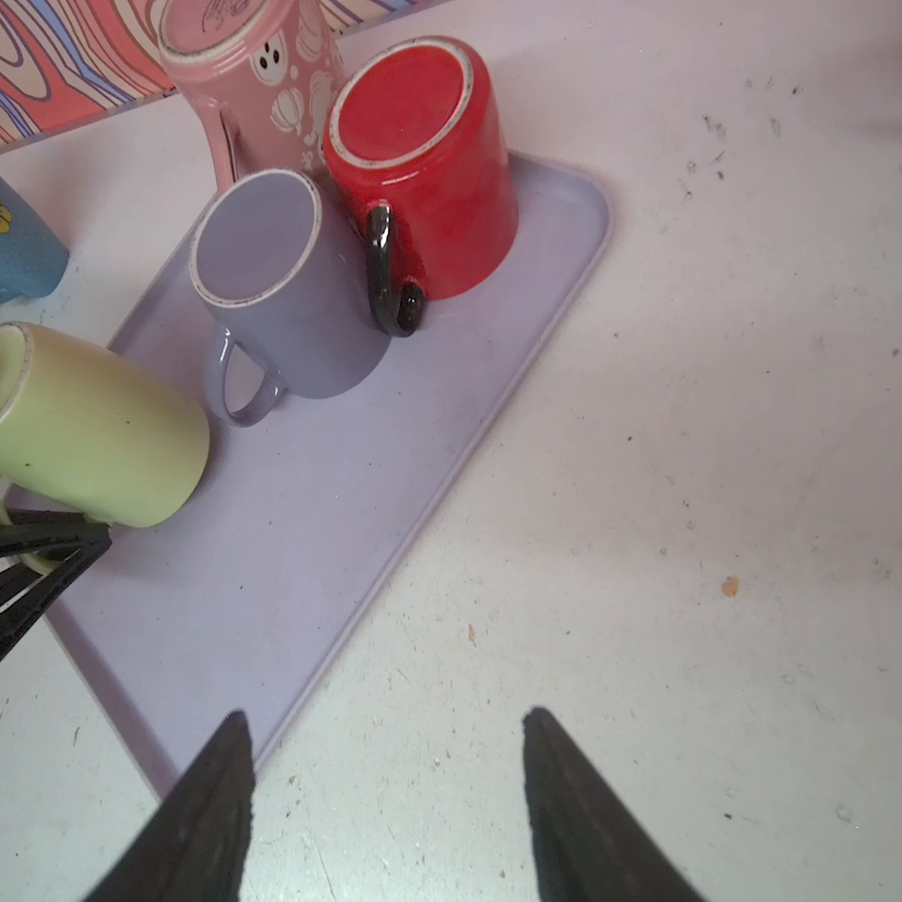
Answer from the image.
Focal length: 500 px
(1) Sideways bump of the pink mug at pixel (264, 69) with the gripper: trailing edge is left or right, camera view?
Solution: Right.
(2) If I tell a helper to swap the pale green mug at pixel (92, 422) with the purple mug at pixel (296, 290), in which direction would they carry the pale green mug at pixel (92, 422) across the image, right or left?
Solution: Right.
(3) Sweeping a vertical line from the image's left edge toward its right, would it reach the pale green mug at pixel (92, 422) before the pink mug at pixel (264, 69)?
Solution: Yes.
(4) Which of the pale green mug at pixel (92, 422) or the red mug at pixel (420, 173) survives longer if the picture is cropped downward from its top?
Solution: The pale green mug.
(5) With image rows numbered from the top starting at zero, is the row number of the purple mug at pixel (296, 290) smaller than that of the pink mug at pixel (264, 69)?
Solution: No.
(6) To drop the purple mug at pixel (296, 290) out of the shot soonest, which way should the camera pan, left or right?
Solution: Right.
